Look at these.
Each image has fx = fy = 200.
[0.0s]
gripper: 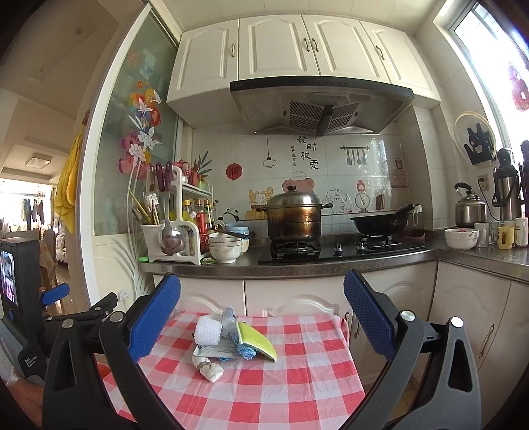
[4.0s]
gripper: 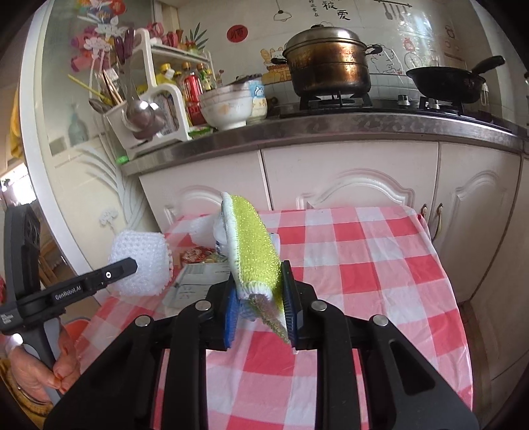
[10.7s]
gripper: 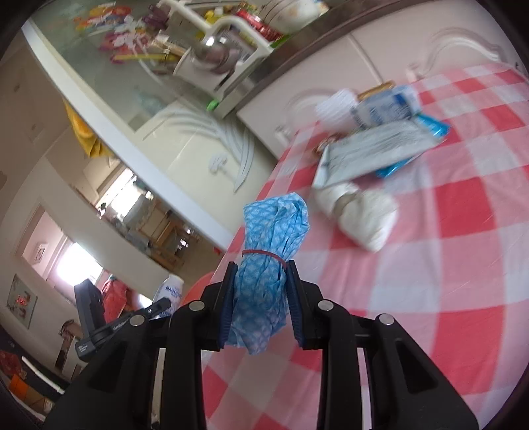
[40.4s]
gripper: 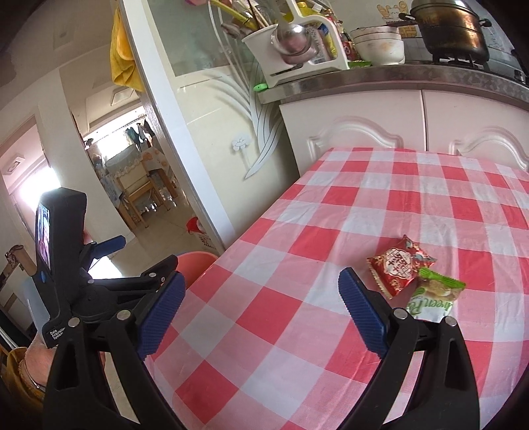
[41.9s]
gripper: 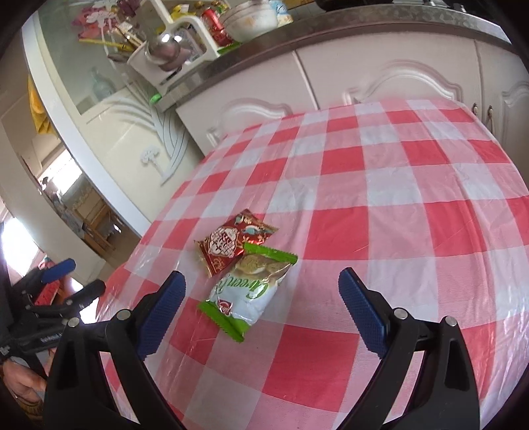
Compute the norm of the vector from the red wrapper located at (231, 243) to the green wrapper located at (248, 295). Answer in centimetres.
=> 6.7 cm
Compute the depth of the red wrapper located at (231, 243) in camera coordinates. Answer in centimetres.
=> 19.5 cm
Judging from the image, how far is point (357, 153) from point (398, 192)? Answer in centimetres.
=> 8.9 cm
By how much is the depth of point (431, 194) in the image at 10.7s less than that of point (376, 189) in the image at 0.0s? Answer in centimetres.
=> 100.6 cm
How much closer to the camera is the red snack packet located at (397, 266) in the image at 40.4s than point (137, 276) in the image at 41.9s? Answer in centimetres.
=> 9.9 cm
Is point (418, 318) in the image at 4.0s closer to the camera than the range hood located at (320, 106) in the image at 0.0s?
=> yes
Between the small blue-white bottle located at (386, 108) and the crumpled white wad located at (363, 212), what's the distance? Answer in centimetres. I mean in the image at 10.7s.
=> 14.7 cm
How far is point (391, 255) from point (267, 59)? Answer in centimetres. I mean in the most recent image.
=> 42.4 cm
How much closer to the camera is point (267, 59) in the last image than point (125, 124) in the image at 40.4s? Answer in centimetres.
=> 359.4 cm
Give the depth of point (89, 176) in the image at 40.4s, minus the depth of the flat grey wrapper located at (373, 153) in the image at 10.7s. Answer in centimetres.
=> 136.2 cm
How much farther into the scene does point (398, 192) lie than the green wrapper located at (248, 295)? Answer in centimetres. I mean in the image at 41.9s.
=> 2.3 cm
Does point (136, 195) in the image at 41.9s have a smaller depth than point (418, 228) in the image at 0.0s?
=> yes
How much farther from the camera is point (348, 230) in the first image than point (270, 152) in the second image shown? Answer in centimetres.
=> 74.8 cm
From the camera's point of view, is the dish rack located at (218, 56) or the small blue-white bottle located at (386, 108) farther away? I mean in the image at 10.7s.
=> the dish rack
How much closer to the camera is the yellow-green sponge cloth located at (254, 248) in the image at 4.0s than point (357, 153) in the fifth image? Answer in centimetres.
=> 10.9 cm
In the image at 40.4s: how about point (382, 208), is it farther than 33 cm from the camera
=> no
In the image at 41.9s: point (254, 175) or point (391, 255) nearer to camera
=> point (391, 255)
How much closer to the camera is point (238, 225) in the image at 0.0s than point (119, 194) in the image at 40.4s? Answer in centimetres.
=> 66.3 cm
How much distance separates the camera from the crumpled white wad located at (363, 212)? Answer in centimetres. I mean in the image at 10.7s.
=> 15.0 cm
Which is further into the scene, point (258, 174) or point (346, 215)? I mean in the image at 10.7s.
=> point (258, 174)
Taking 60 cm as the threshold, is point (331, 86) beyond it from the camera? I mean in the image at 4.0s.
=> no
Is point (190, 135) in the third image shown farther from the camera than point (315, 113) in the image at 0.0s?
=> no
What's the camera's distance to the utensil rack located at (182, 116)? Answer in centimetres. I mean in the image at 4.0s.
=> 40.6 cm
